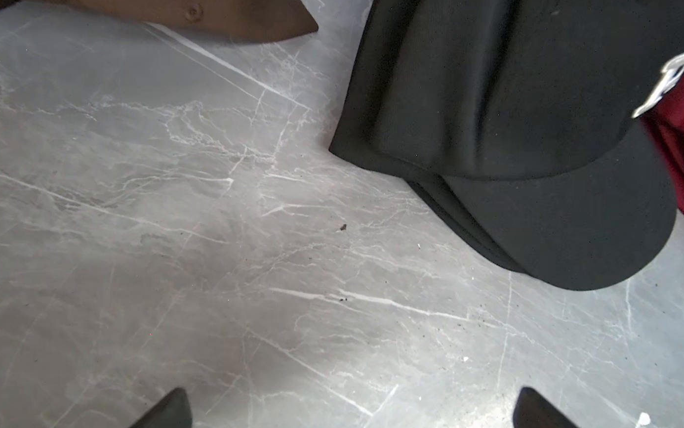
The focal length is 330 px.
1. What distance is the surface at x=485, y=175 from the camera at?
roughly 18.2 centimetres
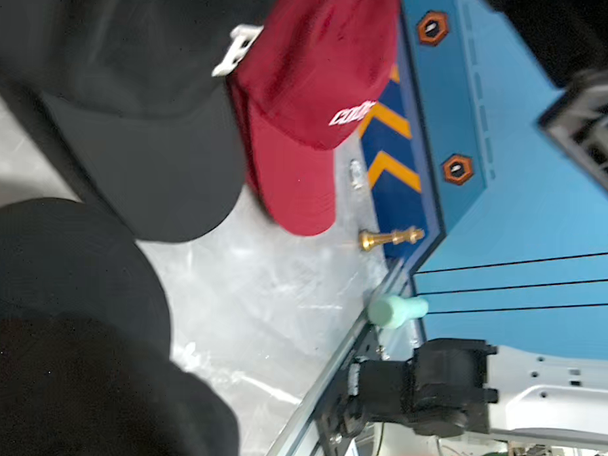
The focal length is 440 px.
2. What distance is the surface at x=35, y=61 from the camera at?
roughly 17.7 centimetres
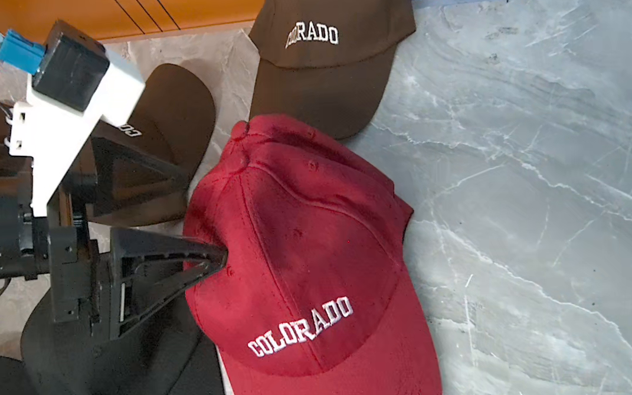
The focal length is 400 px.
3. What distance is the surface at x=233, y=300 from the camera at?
roughly 27.0 centimetres
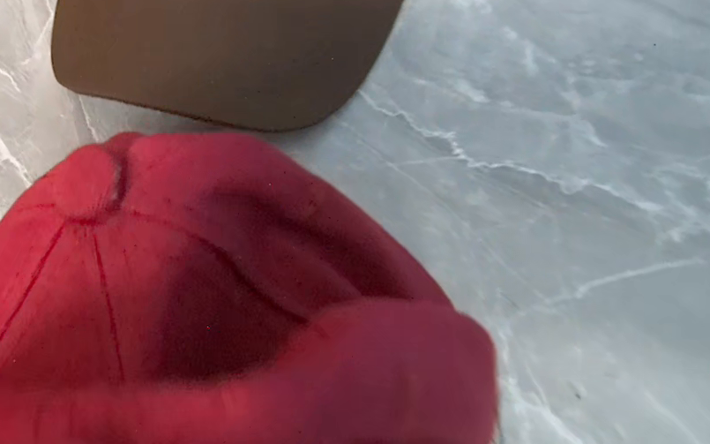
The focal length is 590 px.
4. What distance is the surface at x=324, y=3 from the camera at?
roughly 26.6 centimetres
